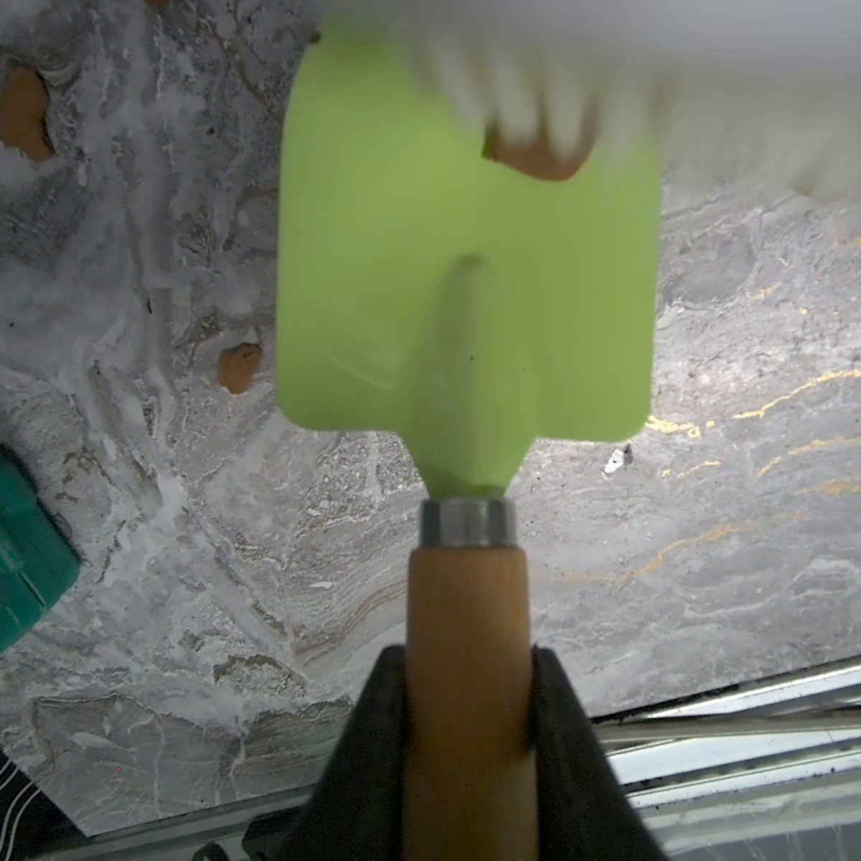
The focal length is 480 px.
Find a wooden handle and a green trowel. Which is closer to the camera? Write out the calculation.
Wooden handle: pixel (471, 760), depth: about 6.7 cm
Green trowel: pixel (466, 279), depth: about 9.2 cm
Comparison: 6.7 < 9.2
Closer: wooden handle
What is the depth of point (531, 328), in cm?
9.4
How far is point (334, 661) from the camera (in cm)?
24.9
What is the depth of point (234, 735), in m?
0.281
